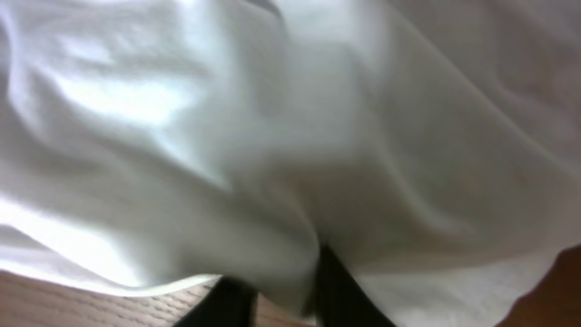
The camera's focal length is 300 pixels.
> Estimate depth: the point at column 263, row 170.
4.5 inches
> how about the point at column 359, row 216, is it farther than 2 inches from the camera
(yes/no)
yes
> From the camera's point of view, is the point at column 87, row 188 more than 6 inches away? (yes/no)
no
